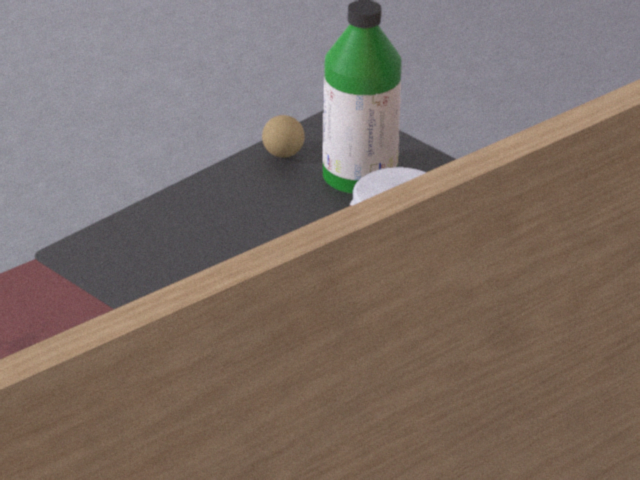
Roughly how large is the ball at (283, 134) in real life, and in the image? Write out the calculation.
Actual span ≈ 3.9 cm
Opposite edges: (283, 115), (283, 157)
Apparent span = 157 - 115 = 42 px
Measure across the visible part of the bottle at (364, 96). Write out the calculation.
Actual span ≈ 6.8 cm
Opposite edges: (324, 95), (399, 98)
Apparent span = √((399 - 324)² + (98 - 95)²) = 75 px
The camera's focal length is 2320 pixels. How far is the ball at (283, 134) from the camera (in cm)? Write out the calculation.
Distance = focal length · actual span / apparent span = 2320 · 3.9 / 42 = 215.4 cm
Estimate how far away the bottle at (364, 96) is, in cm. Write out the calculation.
Distance = focal length · actual span / apparent span = 2320 · 6.8 / 75 = 210.3 cm
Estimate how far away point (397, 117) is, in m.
2.116
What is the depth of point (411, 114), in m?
3.549
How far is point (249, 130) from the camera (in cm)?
350.3
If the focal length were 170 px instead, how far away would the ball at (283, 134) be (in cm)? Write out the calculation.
Distance = focal length · actual span / apparent span = 170 · 3.9 / 42 = 15.8 cm
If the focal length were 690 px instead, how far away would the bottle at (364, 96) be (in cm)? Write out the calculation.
Distance = focal length · actual span / apparent span = 690 · 6.8 / 75 = 62.6 cm
